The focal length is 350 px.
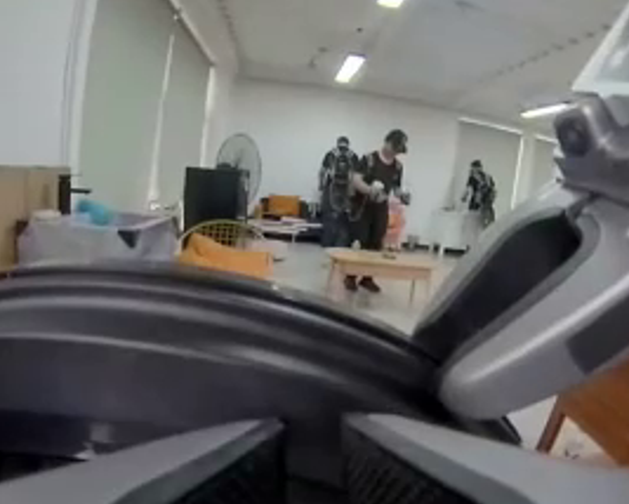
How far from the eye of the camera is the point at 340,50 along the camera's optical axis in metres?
4.405

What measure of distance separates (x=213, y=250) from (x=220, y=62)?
3.990 meters

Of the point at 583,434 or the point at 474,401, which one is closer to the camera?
the point at 474,401

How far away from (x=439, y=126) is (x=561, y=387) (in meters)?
5.879

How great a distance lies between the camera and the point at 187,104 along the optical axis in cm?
381.8

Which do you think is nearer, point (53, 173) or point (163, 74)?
point (53, 173)

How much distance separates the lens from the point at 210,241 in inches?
76.76

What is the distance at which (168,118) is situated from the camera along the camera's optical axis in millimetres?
3292

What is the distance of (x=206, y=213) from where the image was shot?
7.893 ft

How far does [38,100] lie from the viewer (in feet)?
3.799

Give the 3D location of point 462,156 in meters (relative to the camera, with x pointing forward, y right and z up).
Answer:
(5.233, 2.317, 1.487)

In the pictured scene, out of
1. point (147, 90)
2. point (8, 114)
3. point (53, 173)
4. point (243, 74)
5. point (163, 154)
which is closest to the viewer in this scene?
point (8, 114)

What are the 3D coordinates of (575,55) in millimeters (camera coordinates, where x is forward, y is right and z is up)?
(3178, 2931, 2192)

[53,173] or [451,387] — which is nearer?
[451,387]

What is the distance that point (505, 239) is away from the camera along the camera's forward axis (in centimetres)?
16.8

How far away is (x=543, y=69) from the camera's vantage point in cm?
377.4

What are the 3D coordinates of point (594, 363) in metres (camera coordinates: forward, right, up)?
(0.099, 0.094, -0.037)

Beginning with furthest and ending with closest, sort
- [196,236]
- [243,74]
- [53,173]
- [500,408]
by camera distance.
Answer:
1. [243,74]
2. [196,236]
3. [53,173]
4. [500,408]

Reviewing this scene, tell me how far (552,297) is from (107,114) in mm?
2581

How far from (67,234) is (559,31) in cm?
436.6

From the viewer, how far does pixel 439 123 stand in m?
5.282

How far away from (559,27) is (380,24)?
6.115ft

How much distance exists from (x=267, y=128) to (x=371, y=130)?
161.8 cm
